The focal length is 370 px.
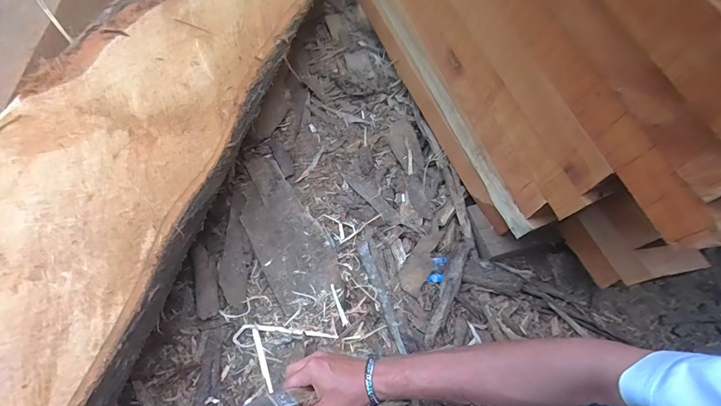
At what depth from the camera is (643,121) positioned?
43.6 cm

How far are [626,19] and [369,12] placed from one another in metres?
0.747

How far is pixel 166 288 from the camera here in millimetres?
540

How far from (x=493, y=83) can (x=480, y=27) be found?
102mm

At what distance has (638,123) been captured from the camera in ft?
1.448

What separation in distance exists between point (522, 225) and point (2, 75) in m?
1.030

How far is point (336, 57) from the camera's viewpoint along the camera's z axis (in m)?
1.033

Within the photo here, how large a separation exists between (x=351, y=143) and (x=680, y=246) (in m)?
0.657

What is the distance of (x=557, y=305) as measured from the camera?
30.64 inches

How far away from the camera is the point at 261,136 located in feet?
2.921

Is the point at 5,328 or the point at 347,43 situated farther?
the point at 347,43

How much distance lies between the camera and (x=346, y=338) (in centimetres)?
72.8

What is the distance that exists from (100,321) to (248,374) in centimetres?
31.0

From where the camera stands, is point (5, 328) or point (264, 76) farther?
point (264, 76)

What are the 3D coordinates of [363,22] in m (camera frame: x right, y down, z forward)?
(0.007, -0.524, 1.068)

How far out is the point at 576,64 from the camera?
0.508 metres

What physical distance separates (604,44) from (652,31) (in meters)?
0.079

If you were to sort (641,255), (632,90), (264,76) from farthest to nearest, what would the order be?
(264,76), (641,255), (632,90)

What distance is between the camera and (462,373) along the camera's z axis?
401mm

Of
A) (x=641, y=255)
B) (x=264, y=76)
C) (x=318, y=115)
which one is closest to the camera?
(x=641, y=255)

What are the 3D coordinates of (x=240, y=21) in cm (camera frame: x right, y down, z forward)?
(-23.2, -35.0, 71.1)

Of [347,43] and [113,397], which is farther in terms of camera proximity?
[347,43]

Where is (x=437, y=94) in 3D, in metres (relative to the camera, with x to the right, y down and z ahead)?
(0.175, -0.248, 0.840)
